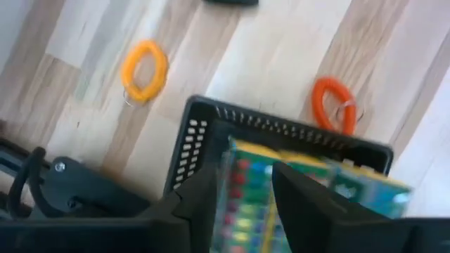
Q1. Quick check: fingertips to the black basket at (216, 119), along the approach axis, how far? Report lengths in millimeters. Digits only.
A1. 112

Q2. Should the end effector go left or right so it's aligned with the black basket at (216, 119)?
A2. left

